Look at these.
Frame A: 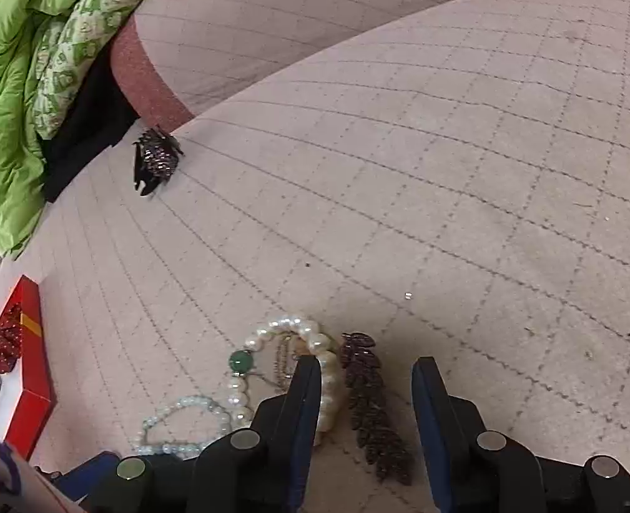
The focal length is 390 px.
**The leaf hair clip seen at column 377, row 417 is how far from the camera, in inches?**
Somewhere near 5.6 in.

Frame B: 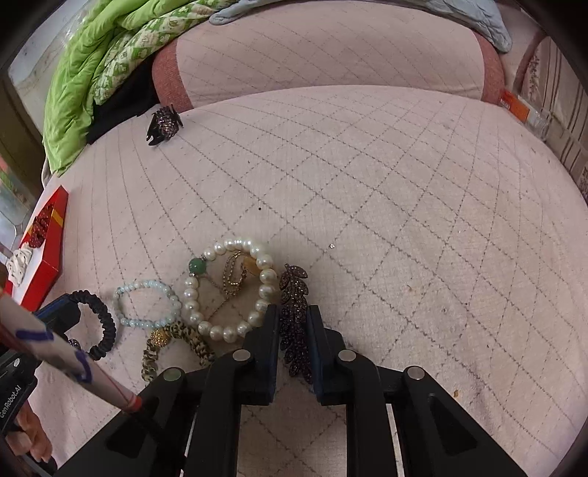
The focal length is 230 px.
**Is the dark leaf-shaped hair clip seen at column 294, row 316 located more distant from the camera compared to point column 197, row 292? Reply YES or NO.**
NO.

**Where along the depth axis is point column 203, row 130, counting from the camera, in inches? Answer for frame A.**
Maybe 15.8 in.

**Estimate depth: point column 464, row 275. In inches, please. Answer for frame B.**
4.7 in, roughly.

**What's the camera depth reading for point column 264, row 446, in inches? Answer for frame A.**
The camera is 3.0 in from point column 264, row 446.

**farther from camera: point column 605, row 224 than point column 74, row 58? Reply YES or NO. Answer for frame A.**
NO.

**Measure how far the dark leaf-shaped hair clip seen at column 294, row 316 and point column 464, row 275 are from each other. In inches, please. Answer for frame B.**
That's roughly 4.6 in.

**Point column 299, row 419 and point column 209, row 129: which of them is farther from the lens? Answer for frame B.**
Point column 209, row 129 is deeper.

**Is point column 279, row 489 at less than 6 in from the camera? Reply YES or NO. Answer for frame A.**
YES.

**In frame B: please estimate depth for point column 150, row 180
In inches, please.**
Point column 150, row 180 sits about 8.8 in away.

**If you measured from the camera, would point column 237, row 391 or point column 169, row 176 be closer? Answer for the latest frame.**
Point column 237, row 391 is nearer the lens.

